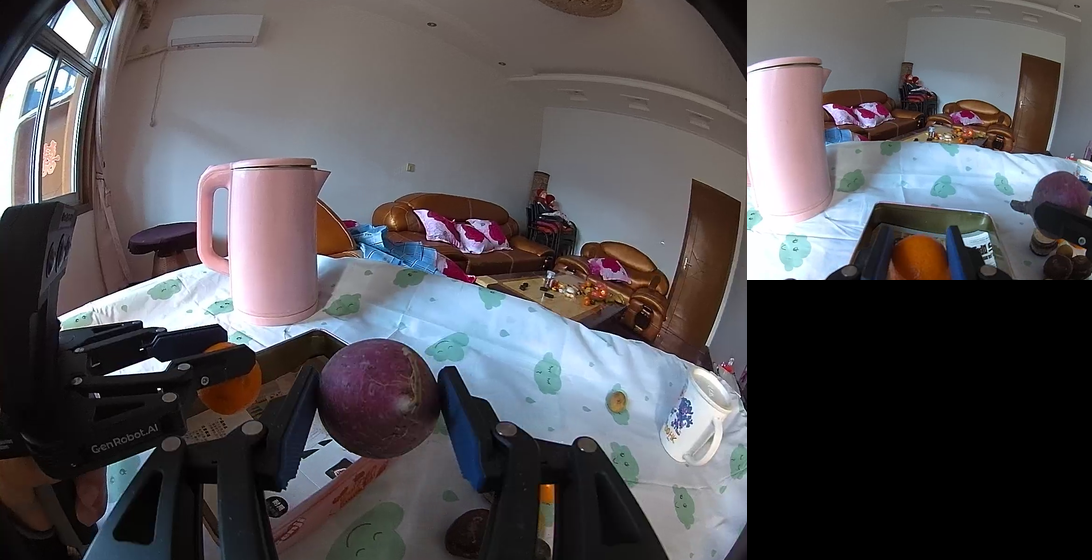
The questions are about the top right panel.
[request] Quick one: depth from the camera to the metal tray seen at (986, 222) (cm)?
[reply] 23.5
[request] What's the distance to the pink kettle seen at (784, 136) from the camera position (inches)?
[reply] 8.8
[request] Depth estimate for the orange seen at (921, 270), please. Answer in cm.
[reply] 8.9
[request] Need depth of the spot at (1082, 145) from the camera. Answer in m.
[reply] 2.306
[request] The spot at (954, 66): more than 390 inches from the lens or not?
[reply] no
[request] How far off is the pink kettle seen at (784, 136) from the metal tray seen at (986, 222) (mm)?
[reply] 280
